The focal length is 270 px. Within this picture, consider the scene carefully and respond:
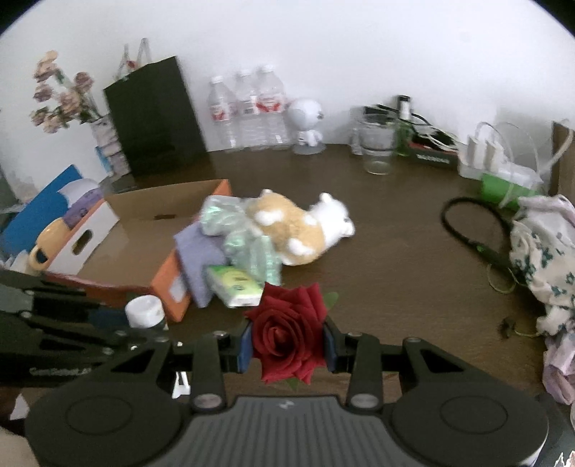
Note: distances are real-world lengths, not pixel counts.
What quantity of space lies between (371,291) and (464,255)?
0.488ft

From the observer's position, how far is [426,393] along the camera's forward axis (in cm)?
5.3

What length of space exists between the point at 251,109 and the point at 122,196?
365 mm

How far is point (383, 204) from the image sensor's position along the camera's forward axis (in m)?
0.413

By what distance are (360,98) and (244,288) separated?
523 millimetres

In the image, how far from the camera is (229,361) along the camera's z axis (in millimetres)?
93

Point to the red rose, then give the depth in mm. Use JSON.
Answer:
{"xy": [289, 332], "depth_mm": 124}

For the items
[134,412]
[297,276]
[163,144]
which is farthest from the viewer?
[163,144]

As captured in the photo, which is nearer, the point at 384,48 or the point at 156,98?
the point at 384,48

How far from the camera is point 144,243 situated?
44.3 cm

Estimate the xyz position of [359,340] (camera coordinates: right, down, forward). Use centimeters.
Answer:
(2.7, 3.0, 9.6)

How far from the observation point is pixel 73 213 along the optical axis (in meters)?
0.525

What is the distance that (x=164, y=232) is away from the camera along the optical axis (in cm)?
45.5

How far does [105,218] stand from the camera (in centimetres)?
49.5

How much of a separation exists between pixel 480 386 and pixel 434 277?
10.68 inches

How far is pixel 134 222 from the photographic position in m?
0.510

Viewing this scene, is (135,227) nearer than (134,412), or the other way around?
(134,412)

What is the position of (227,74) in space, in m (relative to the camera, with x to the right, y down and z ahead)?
(-0.159, -0.482, 0.563)
